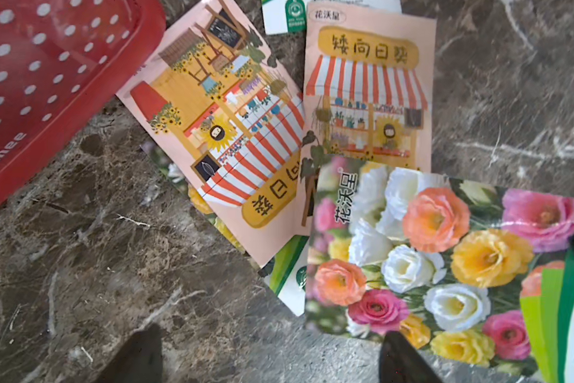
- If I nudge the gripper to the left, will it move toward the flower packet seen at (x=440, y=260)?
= no
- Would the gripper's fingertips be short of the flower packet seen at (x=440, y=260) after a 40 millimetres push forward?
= yes
